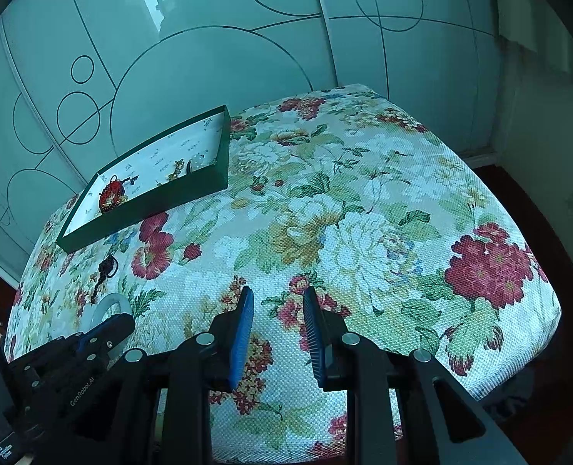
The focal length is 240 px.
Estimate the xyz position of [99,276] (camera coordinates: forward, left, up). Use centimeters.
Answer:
(21.7, 22.4, -5.2)

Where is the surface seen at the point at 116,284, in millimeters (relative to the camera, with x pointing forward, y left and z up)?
(211, 189, -58)

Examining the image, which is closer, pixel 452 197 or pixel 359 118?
pixel 452 197

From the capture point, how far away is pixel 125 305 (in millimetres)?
186

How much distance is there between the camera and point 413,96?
1.664ft

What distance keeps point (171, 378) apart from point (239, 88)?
51.6cm

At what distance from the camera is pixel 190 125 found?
0.38 meters

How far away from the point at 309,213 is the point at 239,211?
0.07 m

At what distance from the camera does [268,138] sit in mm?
319

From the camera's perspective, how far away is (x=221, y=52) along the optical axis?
1.182 ft

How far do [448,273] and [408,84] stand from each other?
58.2cm

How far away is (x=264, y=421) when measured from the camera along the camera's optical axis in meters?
0.11

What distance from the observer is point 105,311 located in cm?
18.6

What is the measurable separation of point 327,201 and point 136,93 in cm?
48.7

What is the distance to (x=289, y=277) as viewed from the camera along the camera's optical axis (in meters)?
0.17

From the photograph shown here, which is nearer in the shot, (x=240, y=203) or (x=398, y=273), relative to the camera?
(x=398, y=273)

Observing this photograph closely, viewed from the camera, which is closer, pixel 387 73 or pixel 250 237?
pixel 250 237

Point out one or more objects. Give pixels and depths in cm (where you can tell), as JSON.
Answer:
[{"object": "cloth-covered table", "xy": [356, 218], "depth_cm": 19.5}, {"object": "bangle", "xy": [111, 301]}]
